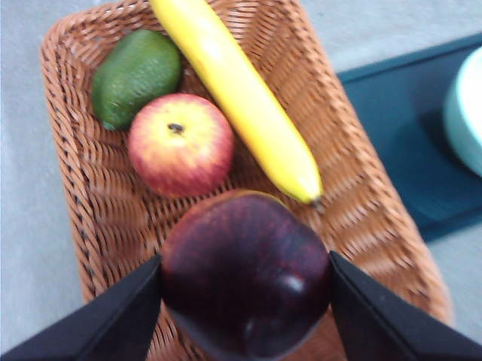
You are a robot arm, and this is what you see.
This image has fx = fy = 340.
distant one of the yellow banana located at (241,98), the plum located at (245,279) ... the yellow banana
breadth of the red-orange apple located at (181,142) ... 6.9 cm
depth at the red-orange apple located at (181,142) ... 21.1 cm
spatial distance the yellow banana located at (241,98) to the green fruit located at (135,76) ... 7.6 cm
